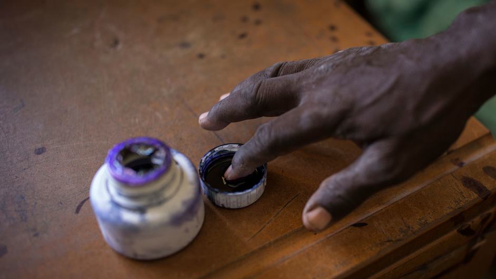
| the ink bottle at (x=147, y=199) width estimate | 5.4 centimetres. |
| the ink bottle at (x=147, y=199) camera distance | 34.9 centimetres. |
